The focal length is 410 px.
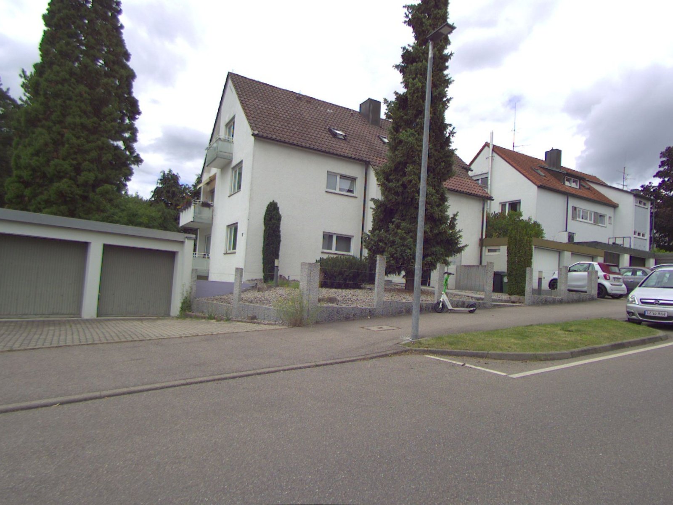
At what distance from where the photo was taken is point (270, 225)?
1683cm

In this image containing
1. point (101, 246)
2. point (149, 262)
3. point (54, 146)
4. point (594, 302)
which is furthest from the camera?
point (54, 146)

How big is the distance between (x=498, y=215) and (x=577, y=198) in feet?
32.5

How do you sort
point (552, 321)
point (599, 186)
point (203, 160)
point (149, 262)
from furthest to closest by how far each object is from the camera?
point (599, 186), point (203, 160), point (149, 262), point (552, 321)

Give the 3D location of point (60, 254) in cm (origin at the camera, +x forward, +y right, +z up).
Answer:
(1141, -786, -5)

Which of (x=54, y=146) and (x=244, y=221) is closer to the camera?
(x=244, y=221)

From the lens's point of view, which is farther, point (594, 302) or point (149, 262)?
point (594, 302)

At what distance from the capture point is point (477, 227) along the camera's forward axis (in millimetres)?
23272

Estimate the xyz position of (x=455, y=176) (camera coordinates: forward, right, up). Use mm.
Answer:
(23603, 6652, 4057)

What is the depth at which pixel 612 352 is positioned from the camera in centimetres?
761

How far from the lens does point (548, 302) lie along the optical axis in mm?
15015

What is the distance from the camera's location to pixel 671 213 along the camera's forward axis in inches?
1551

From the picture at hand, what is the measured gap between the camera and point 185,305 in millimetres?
13483

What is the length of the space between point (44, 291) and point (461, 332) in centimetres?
1095

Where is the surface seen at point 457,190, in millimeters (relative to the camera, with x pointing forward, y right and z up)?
(22479, 6451, 3173)

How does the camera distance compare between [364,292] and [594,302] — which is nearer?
[364,292]

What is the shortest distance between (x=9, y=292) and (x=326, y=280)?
936cm

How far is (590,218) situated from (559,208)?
4429mm

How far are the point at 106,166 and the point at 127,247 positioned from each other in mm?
18729

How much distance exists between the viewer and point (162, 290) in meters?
13.6

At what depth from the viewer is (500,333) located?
27.6 ft

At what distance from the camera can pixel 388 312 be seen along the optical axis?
11.4 m

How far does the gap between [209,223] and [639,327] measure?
1919 centimetres
